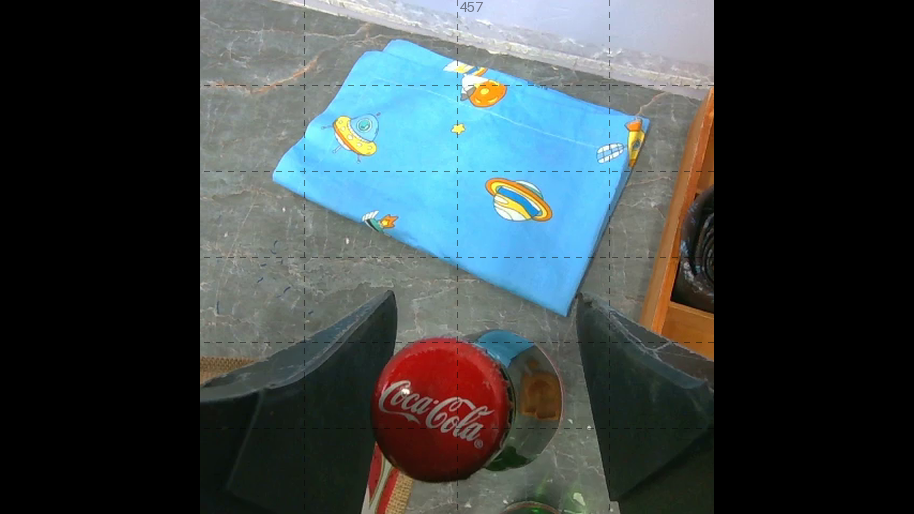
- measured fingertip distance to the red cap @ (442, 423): 7.4 centimetres
